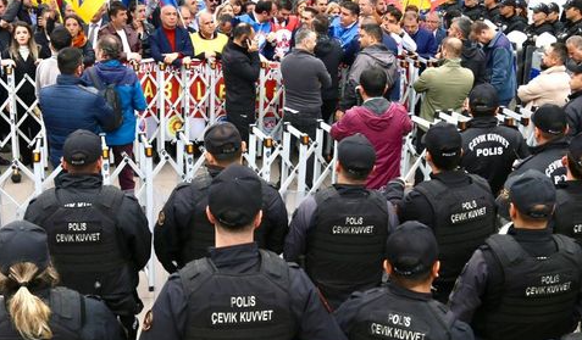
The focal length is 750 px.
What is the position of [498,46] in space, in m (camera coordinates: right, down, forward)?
(2.83, -1.70, 10.54)

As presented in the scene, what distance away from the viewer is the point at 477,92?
20.7 feet

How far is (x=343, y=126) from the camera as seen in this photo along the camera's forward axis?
6.60 metres

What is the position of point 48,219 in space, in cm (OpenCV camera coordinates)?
(-152, 32, 461)

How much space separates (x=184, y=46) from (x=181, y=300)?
7209mm

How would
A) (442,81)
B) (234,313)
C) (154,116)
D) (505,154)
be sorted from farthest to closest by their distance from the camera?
1. (154,116)
2. (442,81)
3. (505,154)
4. (234,313)

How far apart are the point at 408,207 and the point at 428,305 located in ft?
5.29

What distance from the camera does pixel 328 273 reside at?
509 centimetres

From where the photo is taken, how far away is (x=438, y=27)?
12.2 metres

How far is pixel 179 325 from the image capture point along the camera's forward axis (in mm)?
3457

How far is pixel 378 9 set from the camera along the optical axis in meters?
12.5

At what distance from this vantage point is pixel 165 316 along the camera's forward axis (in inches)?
135

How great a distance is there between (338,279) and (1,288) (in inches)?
94.9

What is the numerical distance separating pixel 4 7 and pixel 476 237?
319 inches

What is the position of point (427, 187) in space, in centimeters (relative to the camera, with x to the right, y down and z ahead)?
(93, 12, 523)

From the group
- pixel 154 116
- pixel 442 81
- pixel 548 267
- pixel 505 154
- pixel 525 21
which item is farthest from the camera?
pixel 525 21

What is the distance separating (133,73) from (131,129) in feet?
2.06

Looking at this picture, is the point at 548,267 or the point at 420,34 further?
the point at 420,34

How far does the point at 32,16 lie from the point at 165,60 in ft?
11.8

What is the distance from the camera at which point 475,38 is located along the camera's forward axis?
1052 cm

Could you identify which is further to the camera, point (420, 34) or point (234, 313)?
point (420, 34)

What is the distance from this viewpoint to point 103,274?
189 inches

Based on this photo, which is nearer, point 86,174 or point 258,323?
point 258,323
